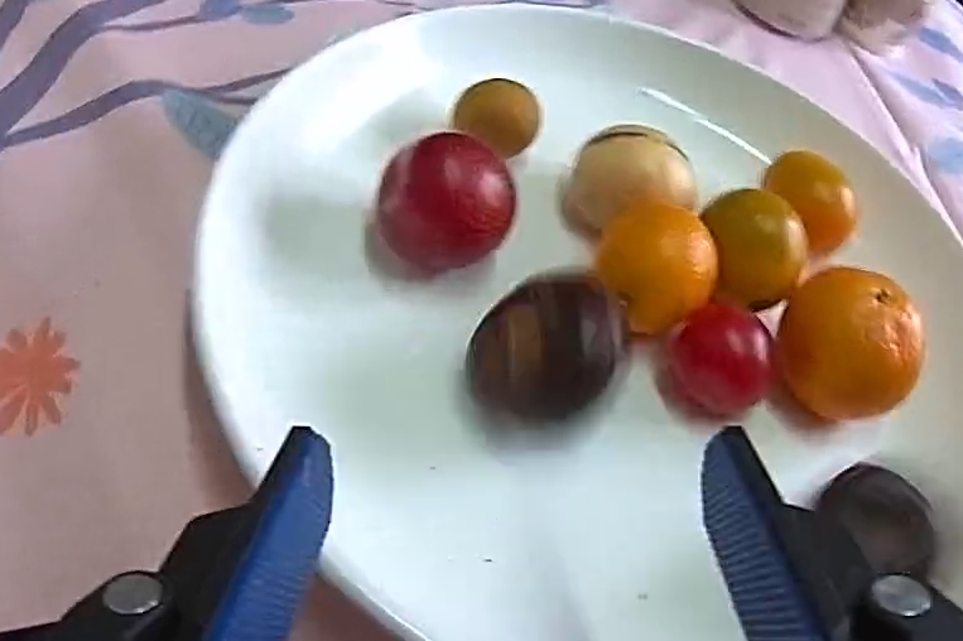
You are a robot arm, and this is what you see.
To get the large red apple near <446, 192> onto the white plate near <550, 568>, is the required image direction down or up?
Down
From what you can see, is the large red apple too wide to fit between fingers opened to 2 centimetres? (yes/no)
Yes
